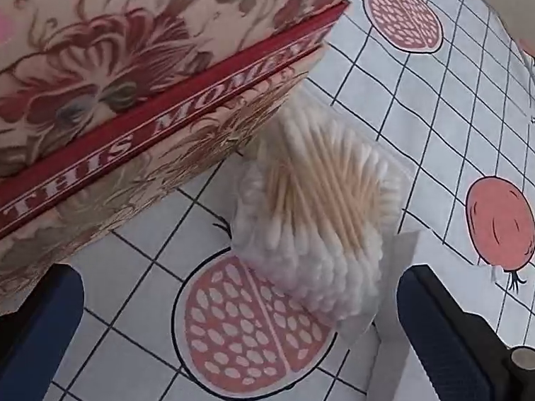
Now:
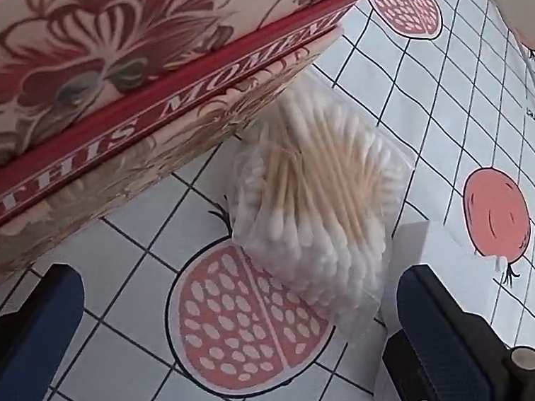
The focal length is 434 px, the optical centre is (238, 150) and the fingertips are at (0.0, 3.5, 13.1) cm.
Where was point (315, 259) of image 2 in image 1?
[312, 267]
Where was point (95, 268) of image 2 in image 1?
[105, 277]
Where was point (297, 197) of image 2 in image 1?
[294, 208]
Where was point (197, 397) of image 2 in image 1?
[202, 400]
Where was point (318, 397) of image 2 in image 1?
out of view
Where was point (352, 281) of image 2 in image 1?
[349, 287]
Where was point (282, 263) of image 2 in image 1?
[281, 271]
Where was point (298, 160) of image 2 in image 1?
[295, 174]
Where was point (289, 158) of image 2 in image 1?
[287, 172]
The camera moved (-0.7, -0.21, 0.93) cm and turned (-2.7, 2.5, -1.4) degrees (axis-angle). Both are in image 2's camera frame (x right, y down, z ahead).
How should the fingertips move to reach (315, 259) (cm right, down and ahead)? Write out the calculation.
In image 1: (312, 267)
Lens distortion: small
Without the rotation = (312, 267) rotated by (2.7, -2.5, 1.4) degrees = (289, 246)
Shift in x = 289 - 315 = -26 px
Pixels from centre = 289 - 238 = 51 px
Depth = (focal length * move right - pixels from centre * move ahead) / shift = (434 * (-0.7) - 51 * 0.93) / (-26) = (-303.8 - 47.43) / (-26) = -351.23 / (-26) = 13.5 cm
Right of the camera: about 2.5 cm
Down from the camera: about 3.5 cm
From the fingertips = (right, down, depth) - fingertips = (2.5, 3.5, 13.5) - (0.0, 3.5, 13.1) = (2.5, 0.0, 0.4) cm
Would the fingertips close on that exact spot? maybe
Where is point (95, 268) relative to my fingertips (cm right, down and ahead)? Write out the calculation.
In image 1: (105, 277)
Lens distortion: significant, but it mostly cancels in the depth
Without the rotation = (105, 277) rotated by (2.7, -2.5, 1.4) degrees = (83, 253)
Shift in y = 253 - 268 = -15 px
Pixels from centre = 253 - 150 = 103 px
Depth = (focal length * move down - pixels from centre * move ahead) / shift = (434 * (-0.21) - 103 * 0.93) / (-15) = (-91.14 - 95.79) / (-15) = -186.93 / (-15) = 12.5 cm
Right of the camera: about -4.4 cm
Down from the camera: about 3.6 cm
From the fingertips = (right, down, depth) - fingertips = (-4.4, 3.6, 12.5) - (0.0, 3.5, 13.1) = (-4.4, 0.1, -0.6) cm
Would the fingertips close on that exact spot? maybe
